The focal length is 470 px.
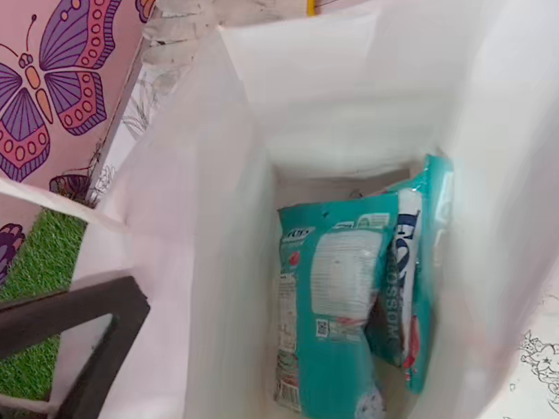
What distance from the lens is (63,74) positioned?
1.917 ft

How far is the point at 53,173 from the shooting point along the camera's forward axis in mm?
602

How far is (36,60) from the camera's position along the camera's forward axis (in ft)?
1.809

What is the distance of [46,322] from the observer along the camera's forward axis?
148 millimetres

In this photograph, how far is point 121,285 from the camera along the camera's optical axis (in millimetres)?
169

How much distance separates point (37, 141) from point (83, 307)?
48.7 centimetres

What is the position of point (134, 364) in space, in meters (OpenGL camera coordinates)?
(-0.058, -0.059, -0.182)

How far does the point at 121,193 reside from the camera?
0.562 feet

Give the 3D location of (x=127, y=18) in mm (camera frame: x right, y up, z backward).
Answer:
(-201, 230, -642)

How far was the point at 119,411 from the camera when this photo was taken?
0.582ft

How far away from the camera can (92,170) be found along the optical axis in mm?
652

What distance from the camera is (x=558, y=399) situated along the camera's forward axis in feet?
1.079

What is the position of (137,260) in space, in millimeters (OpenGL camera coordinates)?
(-54, -19, -177)
